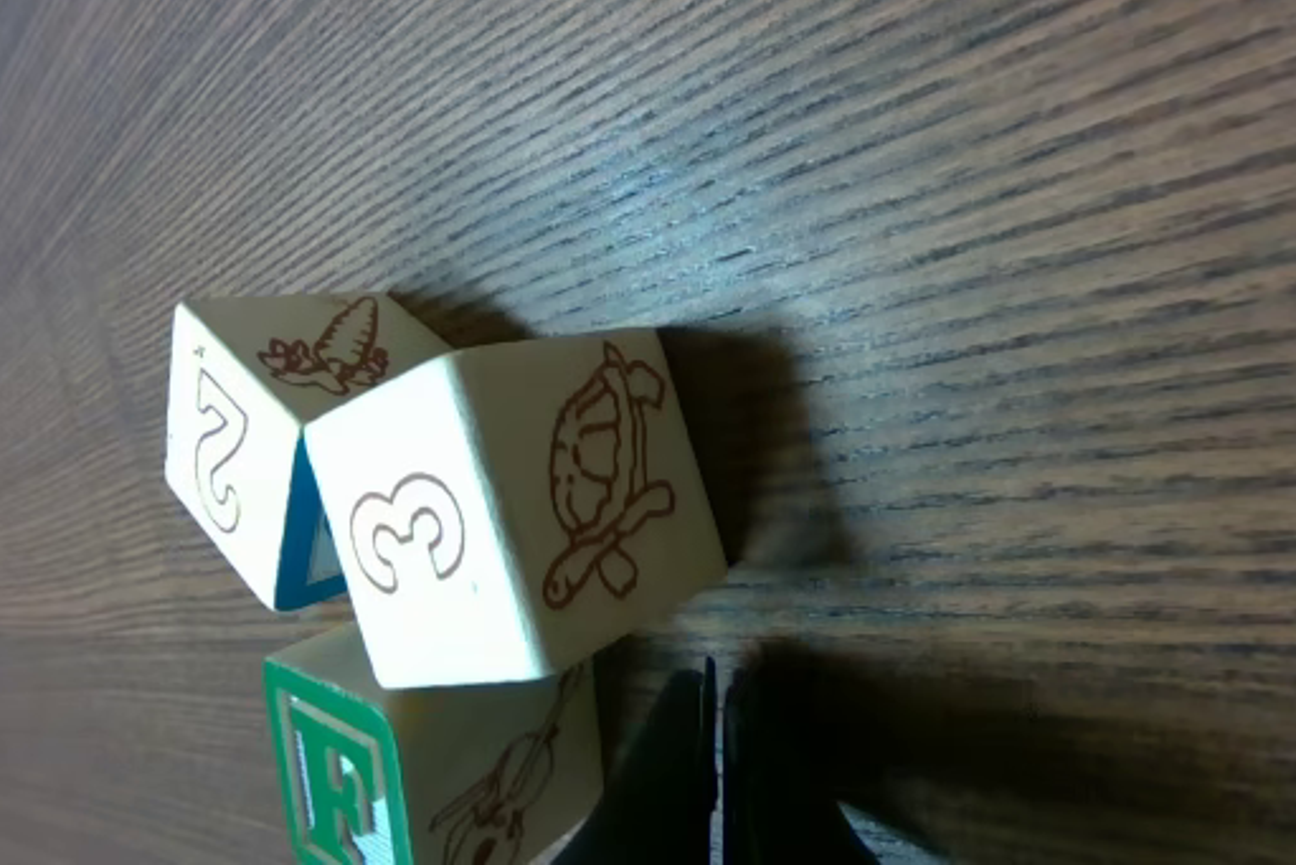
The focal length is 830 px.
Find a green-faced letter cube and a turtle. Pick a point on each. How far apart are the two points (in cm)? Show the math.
Green-faced letter cube: pixel (399, 769), depth: about 8.8 cm
Turtle: pixel (599, 468), depth: about 8.1 cm
Difference across the image: about 4.0 cm
Depth difference = 8.8 - 8.1 = 0.7 cm
Total distance = sqrt(difference across the image^2 + depth difference^2) = sqrt(4.0^2 + 0.7^2) = 4.1 cm
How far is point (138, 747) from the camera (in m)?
0.233
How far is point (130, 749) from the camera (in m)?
0.238
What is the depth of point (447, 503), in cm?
7.5
